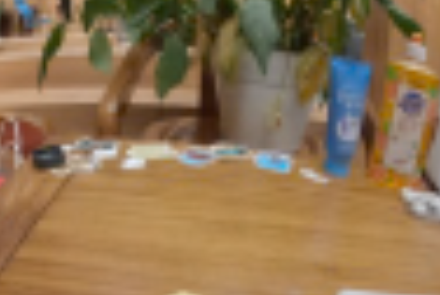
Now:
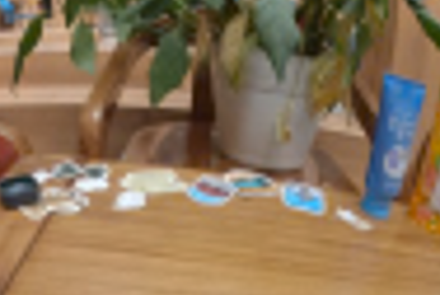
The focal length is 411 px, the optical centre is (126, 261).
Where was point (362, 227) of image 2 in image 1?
[321, 181]
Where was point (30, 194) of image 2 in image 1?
[58, 159]
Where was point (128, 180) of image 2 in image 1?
[133, 150]
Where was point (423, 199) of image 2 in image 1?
[378, 160]
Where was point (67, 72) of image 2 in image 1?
[86, 75]
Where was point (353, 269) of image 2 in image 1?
[305, 207]
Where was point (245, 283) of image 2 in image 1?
[215, 212]
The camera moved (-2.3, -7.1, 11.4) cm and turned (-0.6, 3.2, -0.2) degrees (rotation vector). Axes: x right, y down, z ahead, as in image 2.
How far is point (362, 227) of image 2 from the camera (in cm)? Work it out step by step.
Match in image 1: (321, 181)
Lens distortion: too large to triangulate
Depth ~ 37.9 cm
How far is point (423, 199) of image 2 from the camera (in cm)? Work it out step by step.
Match in image 1: (378, 160)
Lens distortion: too large to triangulate
Depth ~ 37.5 cm
